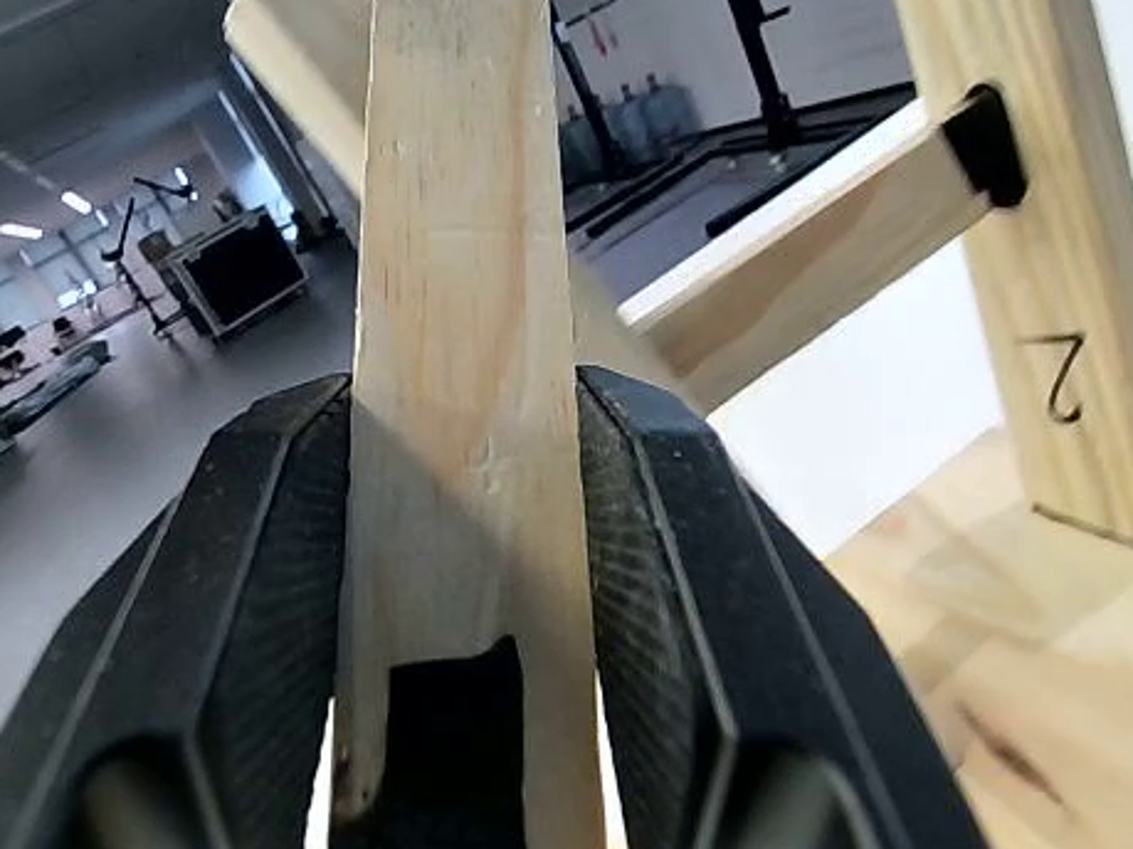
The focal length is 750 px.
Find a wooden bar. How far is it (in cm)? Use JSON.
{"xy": [462, 512], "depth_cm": 8.4}
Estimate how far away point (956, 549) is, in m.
0.23
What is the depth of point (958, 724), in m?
0.19
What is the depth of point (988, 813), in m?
0.17
